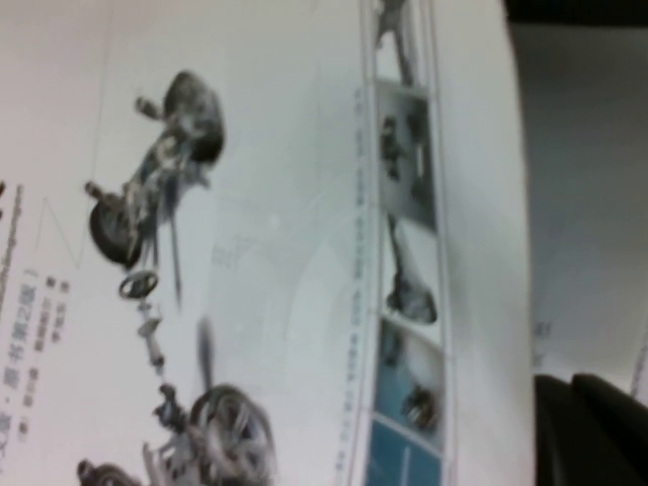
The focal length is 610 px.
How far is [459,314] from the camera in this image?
0.147 meters

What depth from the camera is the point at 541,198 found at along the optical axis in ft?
0.550

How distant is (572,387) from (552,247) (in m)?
0.065

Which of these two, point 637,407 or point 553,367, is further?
point 553,367

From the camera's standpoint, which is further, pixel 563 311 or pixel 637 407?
pixel 563 311

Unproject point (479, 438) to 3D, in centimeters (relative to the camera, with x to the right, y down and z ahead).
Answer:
(3.7, 4.3, 14.6)

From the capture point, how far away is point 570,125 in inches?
6.51

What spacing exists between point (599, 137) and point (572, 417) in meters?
0.093

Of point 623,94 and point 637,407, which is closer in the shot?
point 637,407

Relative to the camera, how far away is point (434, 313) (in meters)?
0.149

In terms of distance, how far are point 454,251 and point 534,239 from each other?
0.034 metres

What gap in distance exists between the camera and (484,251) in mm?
147

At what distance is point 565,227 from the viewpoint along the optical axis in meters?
0.165

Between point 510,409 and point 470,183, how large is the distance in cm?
5.4

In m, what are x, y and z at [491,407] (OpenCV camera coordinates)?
(0.040, 0.036, 0.146)

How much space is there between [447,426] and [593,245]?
62mm

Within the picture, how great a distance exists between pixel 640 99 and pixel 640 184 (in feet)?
0.071

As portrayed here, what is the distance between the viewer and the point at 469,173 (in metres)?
0.147

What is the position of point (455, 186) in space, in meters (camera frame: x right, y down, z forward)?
(0.032, -0.017, 0.147)

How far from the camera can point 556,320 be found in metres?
0.166

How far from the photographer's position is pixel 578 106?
0.539ft
